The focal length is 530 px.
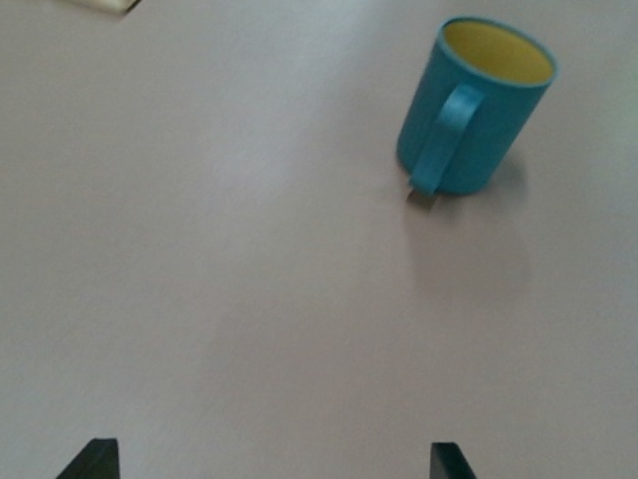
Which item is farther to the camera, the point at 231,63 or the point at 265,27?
the point at 265,27

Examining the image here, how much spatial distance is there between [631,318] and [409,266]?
0.490ft

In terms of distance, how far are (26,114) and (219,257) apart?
0.17m

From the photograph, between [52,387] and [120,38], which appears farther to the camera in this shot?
[120,38]

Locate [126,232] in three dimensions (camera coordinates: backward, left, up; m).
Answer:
(-0.297, 0.109, 0.004)

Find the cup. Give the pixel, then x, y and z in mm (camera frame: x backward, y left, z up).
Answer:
(477,111), at (-329, -98, 79)

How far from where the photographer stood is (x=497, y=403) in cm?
27.4

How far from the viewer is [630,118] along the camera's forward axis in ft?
1.70

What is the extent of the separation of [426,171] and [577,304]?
0.419 feet

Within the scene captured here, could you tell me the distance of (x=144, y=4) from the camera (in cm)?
46.8

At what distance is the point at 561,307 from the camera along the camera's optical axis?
1.085 feet

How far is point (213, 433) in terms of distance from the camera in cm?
23.3

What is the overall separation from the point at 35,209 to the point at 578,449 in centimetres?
32.0

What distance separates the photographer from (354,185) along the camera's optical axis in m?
0.37

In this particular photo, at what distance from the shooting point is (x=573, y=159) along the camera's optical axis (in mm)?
448

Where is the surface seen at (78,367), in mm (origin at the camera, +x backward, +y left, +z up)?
(-240, 112, -59)

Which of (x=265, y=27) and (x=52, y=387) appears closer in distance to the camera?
(x=52, y=387)

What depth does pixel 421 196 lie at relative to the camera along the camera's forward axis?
0.37 meters
